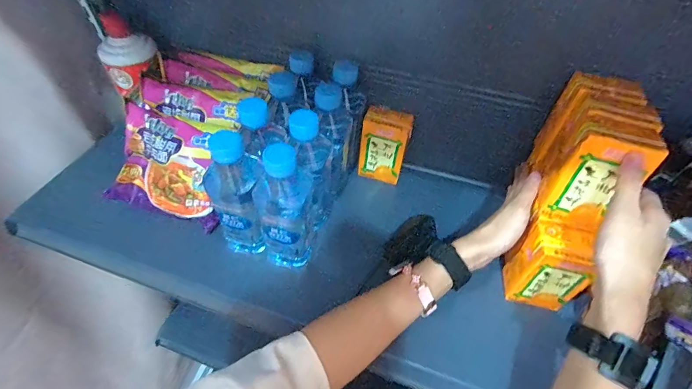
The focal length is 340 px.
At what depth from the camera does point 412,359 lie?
396 mm

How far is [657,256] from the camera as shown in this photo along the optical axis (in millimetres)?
296

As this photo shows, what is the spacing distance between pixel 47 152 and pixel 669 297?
0.824 m

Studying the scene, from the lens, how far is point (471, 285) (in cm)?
44.0

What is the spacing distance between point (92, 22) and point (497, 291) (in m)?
0.655

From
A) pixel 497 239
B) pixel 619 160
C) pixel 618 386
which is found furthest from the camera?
pixel 497 239

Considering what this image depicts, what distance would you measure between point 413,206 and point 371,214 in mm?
71

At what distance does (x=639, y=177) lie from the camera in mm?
304

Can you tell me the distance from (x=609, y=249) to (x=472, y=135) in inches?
11.16

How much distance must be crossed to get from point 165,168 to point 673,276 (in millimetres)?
558

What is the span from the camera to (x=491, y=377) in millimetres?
378

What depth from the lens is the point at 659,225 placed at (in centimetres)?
29.7

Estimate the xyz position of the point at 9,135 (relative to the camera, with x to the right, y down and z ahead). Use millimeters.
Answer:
(-475, -83, 488)

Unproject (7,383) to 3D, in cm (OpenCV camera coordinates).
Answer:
(-52.6, 29.4, 53.7)

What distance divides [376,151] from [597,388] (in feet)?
1.179

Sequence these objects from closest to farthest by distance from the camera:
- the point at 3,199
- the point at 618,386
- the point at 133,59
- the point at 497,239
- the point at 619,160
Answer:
the point at 618,386, the point at 619,160, the point at 497,239, the point at 133,59, the point at 3,199

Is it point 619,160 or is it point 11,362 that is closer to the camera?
point 619,160

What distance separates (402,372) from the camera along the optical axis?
1.285 ft

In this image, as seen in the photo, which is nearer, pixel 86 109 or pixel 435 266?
pixel 435 266

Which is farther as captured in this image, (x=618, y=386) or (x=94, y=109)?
(x=94, y=109)

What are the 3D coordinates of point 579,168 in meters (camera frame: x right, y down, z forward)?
(0.227, -0.025, 0.333)

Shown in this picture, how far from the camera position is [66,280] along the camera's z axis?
58.9cm

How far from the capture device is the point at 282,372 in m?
0.299
